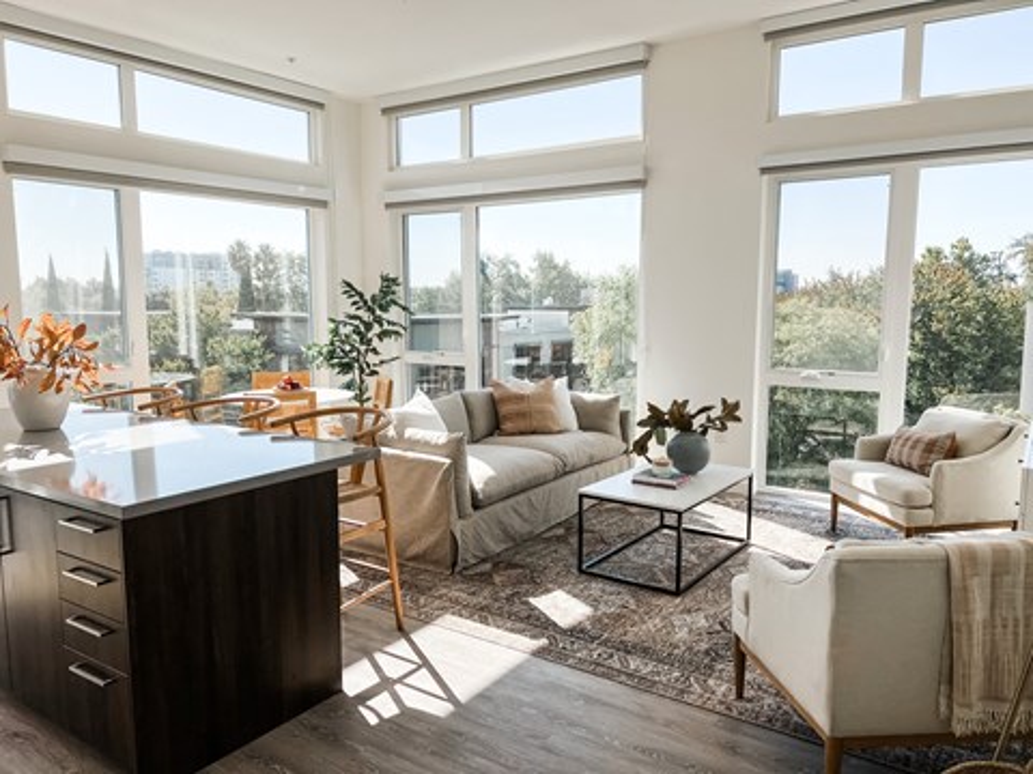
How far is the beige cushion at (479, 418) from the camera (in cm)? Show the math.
Edges: (470, 390), (480, 441)
Real span ≈ 35.7 cm
Span in pixels = √((480 - 470)² + (441 - 390)²) = 52 px
Focal length ≈ 750 px
Depth = focal length · real span / span in pixels = 750 · 35.7 / 52 = 514.9 cm
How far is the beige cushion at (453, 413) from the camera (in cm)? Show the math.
Edges: (449, 393), (466, 440)
Real span ≈ 32.5 cm
Span in pixels = √((466 - 449)² + (440 - 393)²) = 50 px
Depth = focal length · real span / span in pixels = 750 · 32.5 / 50 = 487.5 cm
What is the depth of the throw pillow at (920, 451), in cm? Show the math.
Edges: (887, 449), (954, 455)
Real span ≈ 37.2 cm
Span in pixels = √((954 - 887)² + (455 - 449)²) = 67 px
Depth = focal length · real span / span in pixels = 750 · 37.2 / 67 = 416.4 cm
